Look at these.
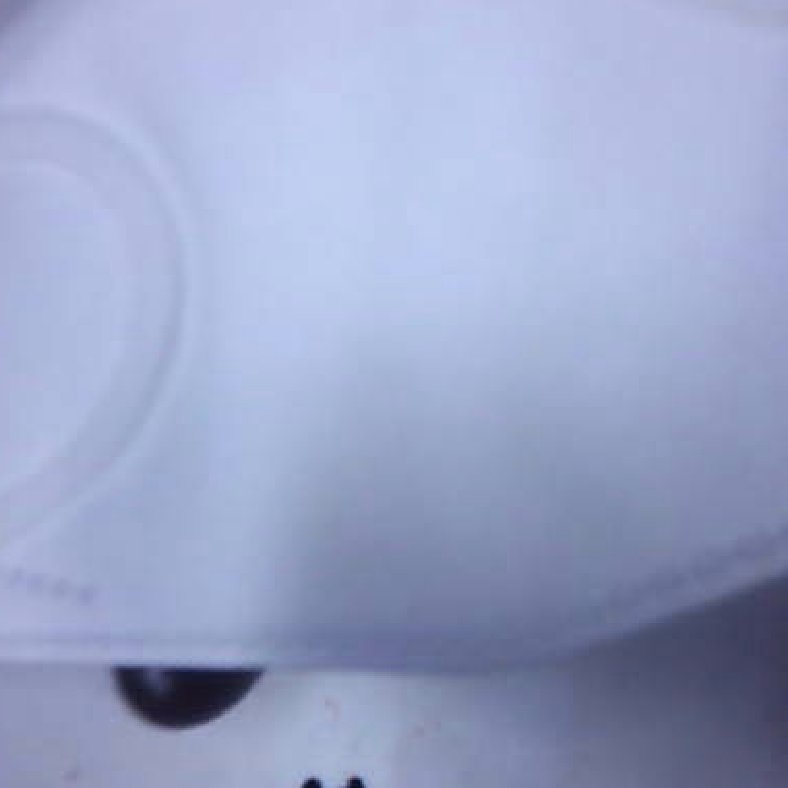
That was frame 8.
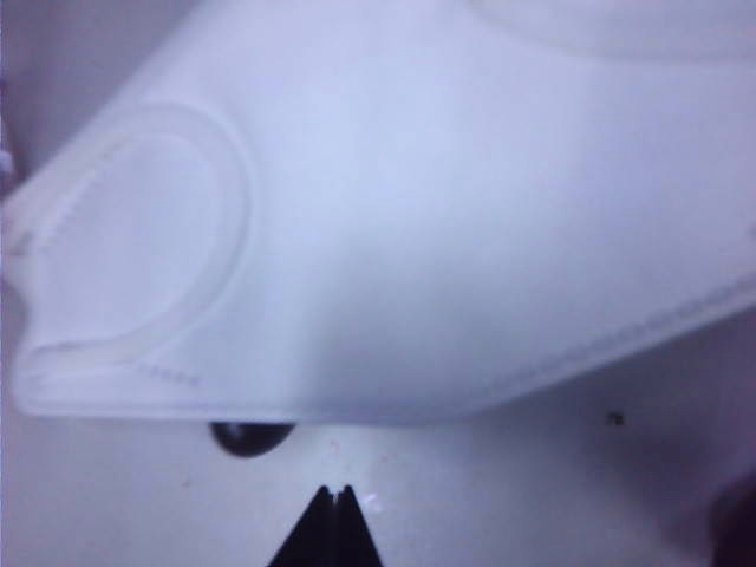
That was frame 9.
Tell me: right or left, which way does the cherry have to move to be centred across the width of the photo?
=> right
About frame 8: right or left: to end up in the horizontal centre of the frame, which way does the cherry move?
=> right
